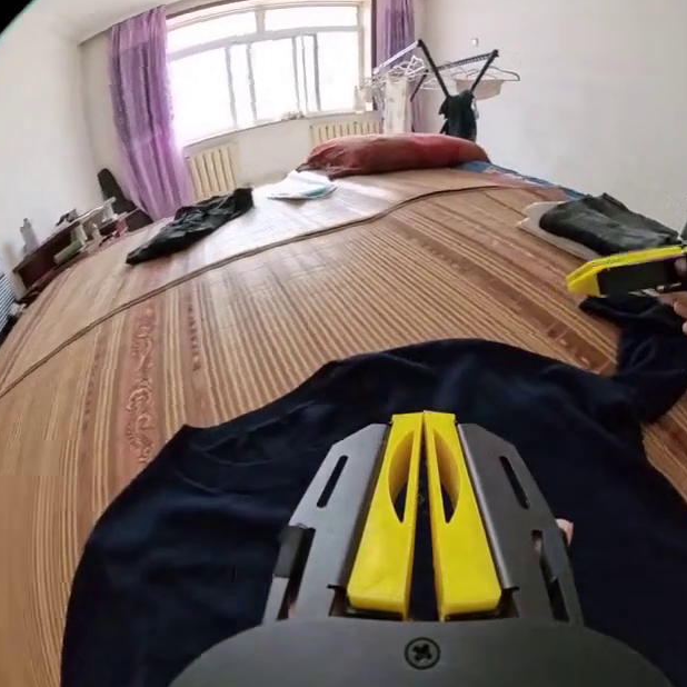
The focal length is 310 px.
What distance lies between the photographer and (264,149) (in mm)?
3961

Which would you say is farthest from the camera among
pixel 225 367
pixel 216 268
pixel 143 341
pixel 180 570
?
pixel 216 268

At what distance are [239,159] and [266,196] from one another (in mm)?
3375

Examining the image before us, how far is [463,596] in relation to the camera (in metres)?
0.048

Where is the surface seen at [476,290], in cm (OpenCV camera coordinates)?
(23.0, -10.2, 52.4)

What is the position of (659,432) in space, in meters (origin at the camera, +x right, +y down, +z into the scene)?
(0.377, 0.088, 0.236)

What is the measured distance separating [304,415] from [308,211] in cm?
80.2

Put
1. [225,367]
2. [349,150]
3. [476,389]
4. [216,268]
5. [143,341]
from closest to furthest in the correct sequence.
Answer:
[476,389]
[225,367]
[143,341]
[216,268]
[349,150]

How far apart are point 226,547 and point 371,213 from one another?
81.7 centimetres

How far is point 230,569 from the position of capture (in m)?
0.227

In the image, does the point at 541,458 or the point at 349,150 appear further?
the point at 349,150

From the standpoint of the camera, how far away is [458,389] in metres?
0.341

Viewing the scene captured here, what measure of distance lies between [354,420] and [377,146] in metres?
1.287

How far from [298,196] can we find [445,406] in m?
1.077

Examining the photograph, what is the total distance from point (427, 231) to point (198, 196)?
14.302 ft

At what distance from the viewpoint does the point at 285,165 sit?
418.6cm

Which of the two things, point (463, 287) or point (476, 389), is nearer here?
point (476, 389)

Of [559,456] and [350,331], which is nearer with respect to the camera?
[559,456]

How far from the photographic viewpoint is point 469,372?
1.168 ft

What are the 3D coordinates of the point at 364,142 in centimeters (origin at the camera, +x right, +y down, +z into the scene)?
(4.4, -87.1, 124.5)

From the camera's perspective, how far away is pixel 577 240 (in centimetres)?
52.4

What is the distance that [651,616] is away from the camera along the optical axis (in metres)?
0.103

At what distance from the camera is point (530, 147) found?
8.962 feet
